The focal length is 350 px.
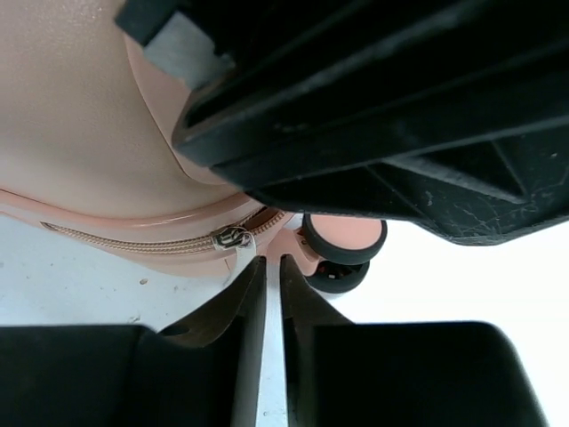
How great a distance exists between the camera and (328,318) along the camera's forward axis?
0.264 feet

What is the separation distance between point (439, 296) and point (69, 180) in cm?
24.3

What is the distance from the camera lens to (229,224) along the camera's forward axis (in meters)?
0.139

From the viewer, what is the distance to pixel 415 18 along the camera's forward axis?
0.033 metres

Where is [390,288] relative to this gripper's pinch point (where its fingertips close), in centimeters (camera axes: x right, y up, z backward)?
(8.2, -3.4, -10.7)

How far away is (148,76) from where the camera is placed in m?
0.074

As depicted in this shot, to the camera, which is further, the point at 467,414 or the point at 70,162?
the point at 70,162

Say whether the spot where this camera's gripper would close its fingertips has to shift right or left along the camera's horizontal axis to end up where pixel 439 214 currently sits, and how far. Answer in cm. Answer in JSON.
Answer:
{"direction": "right", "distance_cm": 4.0}

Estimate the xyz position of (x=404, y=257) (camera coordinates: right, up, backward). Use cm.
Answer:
(8.9, -3.1, -26.6)

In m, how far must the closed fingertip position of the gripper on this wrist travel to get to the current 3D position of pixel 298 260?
0.069

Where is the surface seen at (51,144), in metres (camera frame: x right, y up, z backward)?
(-0.062, 0.019, -0.092)

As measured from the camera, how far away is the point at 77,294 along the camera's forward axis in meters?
0.248

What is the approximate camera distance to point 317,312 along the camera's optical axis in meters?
0.084

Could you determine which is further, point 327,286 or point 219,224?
point 327,286

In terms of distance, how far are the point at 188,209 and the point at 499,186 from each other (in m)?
0.094

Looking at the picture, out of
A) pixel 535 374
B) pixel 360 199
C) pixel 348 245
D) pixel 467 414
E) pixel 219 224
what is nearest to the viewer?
pixel 467 414

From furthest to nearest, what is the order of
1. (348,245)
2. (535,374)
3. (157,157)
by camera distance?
(535,374)
(348,245)
(157,157)

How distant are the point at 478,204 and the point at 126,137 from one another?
84 mm

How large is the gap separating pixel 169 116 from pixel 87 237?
0.259ft

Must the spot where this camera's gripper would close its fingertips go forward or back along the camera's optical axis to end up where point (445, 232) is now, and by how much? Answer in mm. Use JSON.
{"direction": "back", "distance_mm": 63}

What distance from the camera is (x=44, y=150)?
0.308ft

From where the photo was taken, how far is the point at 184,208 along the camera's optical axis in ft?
0.395

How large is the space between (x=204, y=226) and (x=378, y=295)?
0.166 m

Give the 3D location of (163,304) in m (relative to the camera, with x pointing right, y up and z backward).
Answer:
(-0.087, -0.062, -0.247)

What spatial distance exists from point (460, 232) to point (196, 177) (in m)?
0.074

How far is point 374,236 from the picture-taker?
21.6cm

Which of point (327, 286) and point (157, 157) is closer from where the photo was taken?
point (157, 157)
